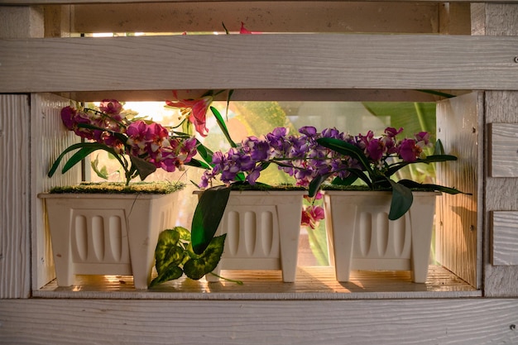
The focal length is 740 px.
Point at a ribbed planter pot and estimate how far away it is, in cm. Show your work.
Location: (107, 234)
Edges: (52, 239), (173, 224)
Size in pixels = √((173 − 52)² + (239 − 224)²) = 122 px
Real size ≈ 16.4 cm
Depth = focal length × real size / size in pixels = 740 × 16.4 / 122 = 99.5 cm
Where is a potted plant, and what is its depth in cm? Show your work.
Location: (112, 206)
Edges: (92, 272), (136, 117)
Size in pixels = √((136 − 92)² + (272 − 117)²) = 161 px
Real size ≈ 21.9 cm
Depth = focal length × real size / size in pixels = 740 × 21.9 / 161 = 100.7 cm
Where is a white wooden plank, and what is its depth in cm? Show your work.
Location: (271, 288)
Edges: (33, 291), (480, 291)
Size in pixels = 480 − 33 = 447 px
Real size ≈ 60.1 cm
Depth = focal length × real size / size in pixels = 740 × 60.1 / 447 = 99.5 cm
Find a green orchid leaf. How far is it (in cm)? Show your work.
Location: (419, 160)
Edges: (386, 170), (454, 155)
Size in pixels = √((454 − 386)² + (170 − 155)²) = 70 px
Real size ≈ 9.8 cm
Depth = focal length × real size / size in pixels = 740 × 9.8 / 70 = 103.6 cm
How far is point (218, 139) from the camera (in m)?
1.249
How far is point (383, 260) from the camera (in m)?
1.027
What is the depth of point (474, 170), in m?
0.983
